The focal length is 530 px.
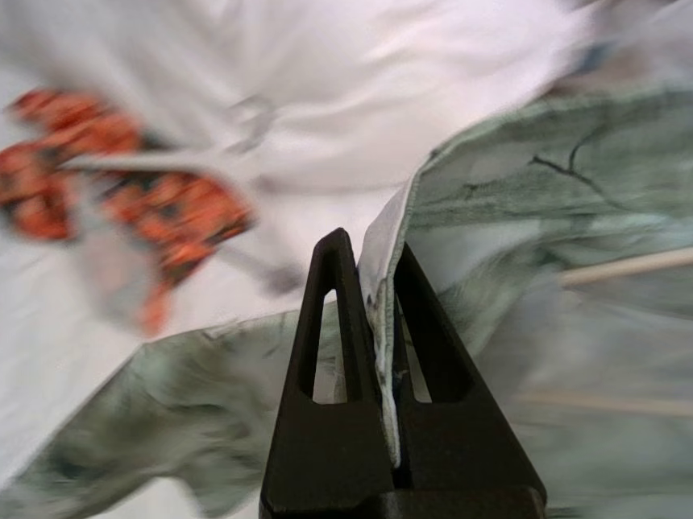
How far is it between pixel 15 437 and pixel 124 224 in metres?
0.32

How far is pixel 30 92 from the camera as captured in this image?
87.1cm

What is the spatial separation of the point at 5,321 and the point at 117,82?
0.41m

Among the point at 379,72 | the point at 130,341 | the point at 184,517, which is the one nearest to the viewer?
the point at 184,517

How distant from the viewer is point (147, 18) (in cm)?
77.4

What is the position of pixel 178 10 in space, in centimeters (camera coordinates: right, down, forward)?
(-24.6, -36.3, 75.2)

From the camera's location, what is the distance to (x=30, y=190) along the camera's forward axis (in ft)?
2.37

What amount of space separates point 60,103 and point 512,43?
2.513ft

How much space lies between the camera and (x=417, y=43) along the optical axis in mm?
803

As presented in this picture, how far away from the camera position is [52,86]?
2.905 feet

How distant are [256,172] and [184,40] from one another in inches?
8.70

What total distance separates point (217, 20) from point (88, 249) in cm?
37.9

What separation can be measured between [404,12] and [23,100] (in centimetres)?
64.3

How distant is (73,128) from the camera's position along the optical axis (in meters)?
0.82

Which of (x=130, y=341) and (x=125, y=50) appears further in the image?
(x=125, y=50)

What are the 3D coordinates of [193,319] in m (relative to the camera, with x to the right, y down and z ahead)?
(-0.211, 0.082, 0.706)

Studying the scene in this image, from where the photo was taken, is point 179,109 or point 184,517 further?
point 179,109

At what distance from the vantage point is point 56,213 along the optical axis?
2.406 ft

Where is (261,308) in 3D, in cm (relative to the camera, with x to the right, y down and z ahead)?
(-12.2, 7.0, 73.8)

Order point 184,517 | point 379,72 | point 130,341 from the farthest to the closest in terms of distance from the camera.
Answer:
point 379,72
point 130,341
point 184,517

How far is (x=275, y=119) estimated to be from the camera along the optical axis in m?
0.81

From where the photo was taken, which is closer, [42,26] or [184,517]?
[184,517]

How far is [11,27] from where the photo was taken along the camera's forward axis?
0.88 meters
